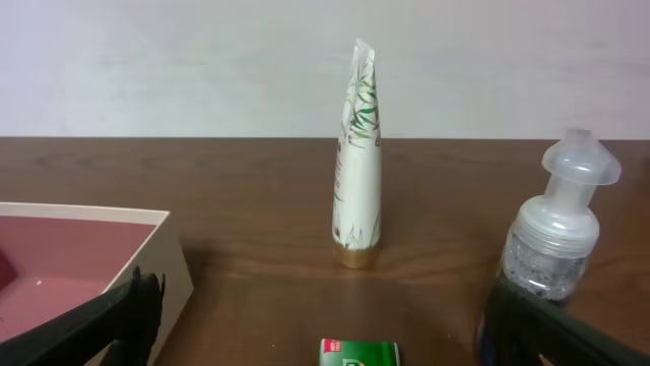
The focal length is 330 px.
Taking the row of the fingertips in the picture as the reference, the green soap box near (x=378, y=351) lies below it.
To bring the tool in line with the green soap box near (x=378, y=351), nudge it right.
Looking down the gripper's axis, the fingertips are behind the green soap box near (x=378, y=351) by 88 millimeters.
